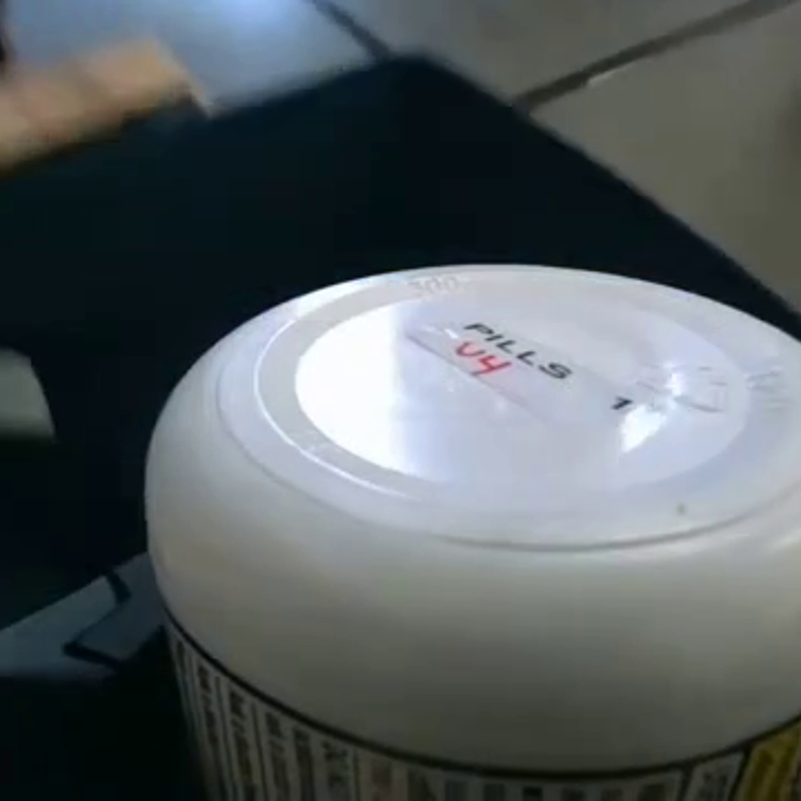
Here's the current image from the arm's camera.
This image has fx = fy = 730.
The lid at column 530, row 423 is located 5 centimeters from the end effector's fingertips.
